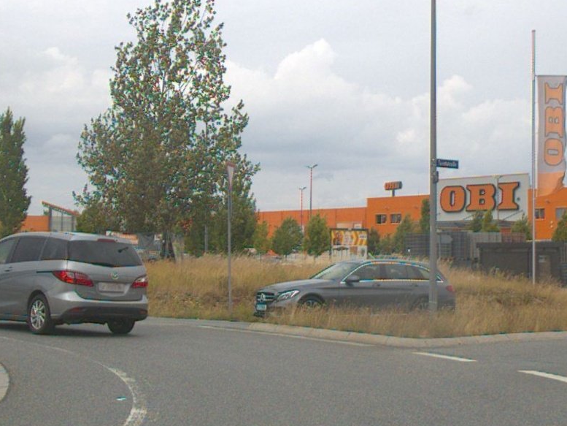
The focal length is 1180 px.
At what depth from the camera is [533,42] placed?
1737 inches

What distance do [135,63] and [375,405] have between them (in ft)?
114

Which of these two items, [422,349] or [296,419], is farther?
[422,349]

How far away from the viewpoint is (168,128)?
4472 centimetres

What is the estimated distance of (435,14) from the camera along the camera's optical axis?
22.8 metres

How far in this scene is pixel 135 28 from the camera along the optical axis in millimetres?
45355

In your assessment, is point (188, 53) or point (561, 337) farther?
point (188, 53)

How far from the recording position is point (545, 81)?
44.0m

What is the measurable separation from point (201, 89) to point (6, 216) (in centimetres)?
1086

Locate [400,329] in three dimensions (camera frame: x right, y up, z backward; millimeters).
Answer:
(2033, -1924, -20359)

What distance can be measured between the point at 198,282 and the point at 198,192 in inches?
503

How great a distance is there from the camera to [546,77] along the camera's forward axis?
44.0 metres

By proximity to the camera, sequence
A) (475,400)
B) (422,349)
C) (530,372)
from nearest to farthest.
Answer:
(475,400) < (530,372) < (422,349)

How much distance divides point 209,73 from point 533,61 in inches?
481

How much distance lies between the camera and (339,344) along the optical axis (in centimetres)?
1898

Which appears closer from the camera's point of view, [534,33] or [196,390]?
[196,390]

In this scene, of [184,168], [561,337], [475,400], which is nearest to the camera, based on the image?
[475,400]

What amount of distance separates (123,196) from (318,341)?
26.0m

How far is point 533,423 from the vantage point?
10271 mm

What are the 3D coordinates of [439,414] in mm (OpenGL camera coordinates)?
(1403, -1728, -10600)

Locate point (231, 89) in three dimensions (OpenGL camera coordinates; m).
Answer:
(-1.97, 4.47, -44.73)

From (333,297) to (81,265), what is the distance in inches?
327

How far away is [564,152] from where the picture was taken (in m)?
43.8
